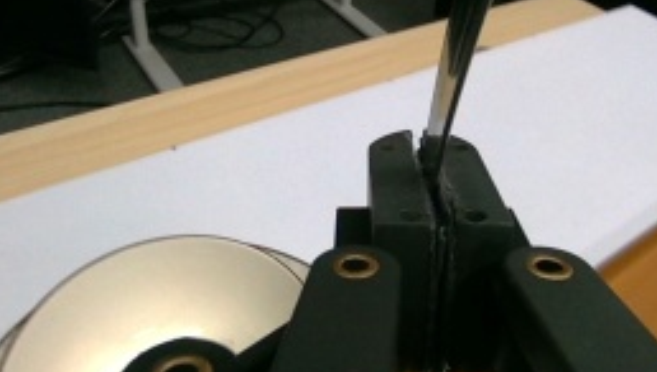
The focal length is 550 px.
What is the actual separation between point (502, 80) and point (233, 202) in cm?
28.9

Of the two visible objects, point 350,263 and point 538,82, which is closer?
point 350,263

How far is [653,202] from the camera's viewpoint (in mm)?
402

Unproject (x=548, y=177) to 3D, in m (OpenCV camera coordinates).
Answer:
(0.169, -0.007, 0.414)

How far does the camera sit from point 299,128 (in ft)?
1.42

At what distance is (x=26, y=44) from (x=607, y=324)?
156.4cm

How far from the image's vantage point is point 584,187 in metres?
0.41

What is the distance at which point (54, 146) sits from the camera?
424 millimetres

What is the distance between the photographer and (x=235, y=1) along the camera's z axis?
1.95 m

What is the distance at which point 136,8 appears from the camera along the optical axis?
5.165ft

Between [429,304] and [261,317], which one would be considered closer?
[429,304]

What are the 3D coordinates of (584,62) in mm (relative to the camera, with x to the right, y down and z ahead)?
(266, -128, 547)

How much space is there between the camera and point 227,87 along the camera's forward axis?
49.3cm

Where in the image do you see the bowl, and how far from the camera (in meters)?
[128, 335], 0.250 meters

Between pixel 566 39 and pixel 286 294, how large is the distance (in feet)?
1.60

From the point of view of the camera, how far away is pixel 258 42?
1768mm

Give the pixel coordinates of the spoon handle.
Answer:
[454,67]

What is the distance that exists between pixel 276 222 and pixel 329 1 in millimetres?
1763

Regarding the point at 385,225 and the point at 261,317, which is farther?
the point at 261,317
